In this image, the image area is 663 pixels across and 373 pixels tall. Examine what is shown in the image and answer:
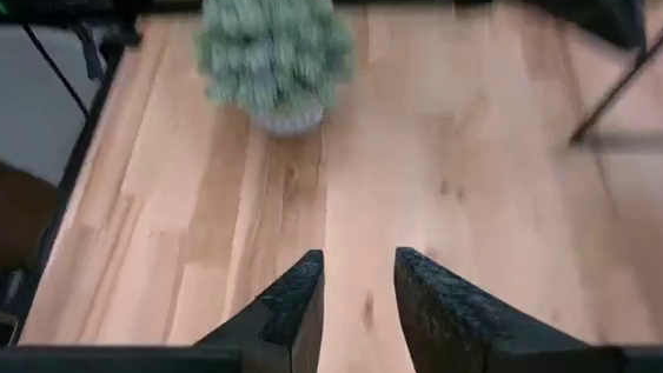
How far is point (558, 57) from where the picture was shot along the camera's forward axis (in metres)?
0.452

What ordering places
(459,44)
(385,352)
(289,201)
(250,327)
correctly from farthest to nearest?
(459,44)
(289,201)
(385,352)
(250,327)

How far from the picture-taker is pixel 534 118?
0.412 meters

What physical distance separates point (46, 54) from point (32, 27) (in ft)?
0.236

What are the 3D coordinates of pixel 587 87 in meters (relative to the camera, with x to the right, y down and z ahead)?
(0.282, -0.109, 0.428)

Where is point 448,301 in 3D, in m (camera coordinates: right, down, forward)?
(0.022, 0.022, 0.072)

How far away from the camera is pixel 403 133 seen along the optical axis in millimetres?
413

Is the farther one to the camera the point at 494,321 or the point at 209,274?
the point at 209,274

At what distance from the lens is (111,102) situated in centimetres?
46.7

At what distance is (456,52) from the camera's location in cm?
46.5

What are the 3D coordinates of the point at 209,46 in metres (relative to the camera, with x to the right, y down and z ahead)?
(-0.108, -0.123, 0.335)

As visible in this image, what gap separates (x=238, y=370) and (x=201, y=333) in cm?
32.9

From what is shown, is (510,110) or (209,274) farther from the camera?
(510,110)

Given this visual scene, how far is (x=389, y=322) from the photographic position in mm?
321

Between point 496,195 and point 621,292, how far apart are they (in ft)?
0.416

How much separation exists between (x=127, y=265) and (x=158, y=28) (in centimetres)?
34.5

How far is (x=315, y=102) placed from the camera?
1.163 ft

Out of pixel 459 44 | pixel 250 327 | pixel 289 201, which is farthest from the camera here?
pixel 459 44

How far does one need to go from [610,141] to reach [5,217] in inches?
24.59

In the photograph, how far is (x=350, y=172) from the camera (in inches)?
15.56

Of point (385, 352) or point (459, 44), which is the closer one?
point (385, 352)

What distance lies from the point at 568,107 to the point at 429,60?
0.524 ft

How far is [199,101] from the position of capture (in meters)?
0.458
